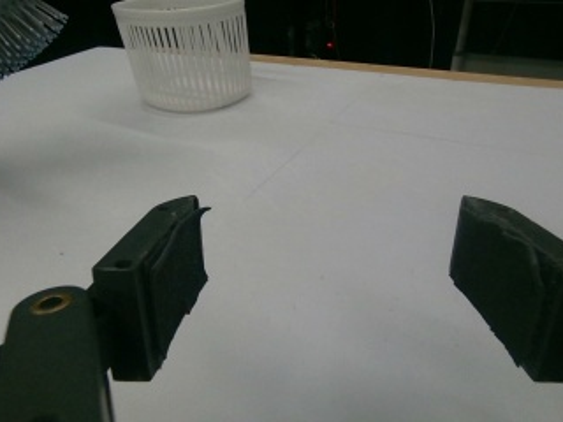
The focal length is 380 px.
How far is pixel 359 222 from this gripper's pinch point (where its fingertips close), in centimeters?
11.6

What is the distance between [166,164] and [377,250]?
181mm

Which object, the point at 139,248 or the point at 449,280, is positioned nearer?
the point at 139,248

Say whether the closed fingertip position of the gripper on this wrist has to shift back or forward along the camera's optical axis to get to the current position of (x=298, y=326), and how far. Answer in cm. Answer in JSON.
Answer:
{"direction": "forward", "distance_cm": 5.6}

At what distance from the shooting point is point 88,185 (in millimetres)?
283

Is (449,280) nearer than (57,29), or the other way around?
(449,280)

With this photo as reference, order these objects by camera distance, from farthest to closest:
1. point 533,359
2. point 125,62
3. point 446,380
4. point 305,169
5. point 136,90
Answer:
point 125,62 → point 136,90 → point 305,169 → point 446,380 → point 533,359

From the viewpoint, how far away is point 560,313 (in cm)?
6.9

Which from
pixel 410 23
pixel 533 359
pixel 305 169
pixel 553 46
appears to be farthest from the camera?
pixel 410 23

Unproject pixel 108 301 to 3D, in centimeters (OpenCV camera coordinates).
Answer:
(-3.2, 1.7, 7.1)

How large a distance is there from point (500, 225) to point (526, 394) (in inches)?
3.65

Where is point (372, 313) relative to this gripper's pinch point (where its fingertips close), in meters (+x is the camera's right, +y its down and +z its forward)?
(0.028, 0.038, 0.058)

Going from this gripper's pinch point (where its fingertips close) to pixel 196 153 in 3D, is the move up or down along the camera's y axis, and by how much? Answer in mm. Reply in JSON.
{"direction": "up", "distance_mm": 55}

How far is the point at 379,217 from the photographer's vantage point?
22.5 cm

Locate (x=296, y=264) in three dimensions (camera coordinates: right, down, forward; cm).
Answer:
(0.8, 2.8, 19.9)

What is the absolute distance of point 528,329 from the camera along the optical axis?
0.074 m

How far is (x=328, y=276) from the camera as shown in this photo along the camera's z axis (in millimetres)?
190

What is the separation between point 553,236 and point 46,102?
511 mm

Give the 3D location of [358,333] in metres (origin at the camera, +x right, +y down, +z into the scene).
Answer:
(0.033, 0.053, 0.163)

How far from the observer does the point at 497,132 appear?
299mm

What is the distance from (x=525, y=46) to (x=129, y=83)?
152.3cm

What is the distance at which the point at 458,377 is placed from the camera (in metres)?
0.143

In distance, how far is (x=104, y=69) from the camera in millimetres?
545

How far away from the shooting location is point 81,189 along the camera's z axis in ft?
0.920

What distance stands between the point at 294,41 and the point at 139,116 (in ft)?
5.624

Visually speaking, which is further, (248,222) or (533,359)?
(248,222)

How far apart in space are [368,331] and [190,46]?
28.9 centimetres
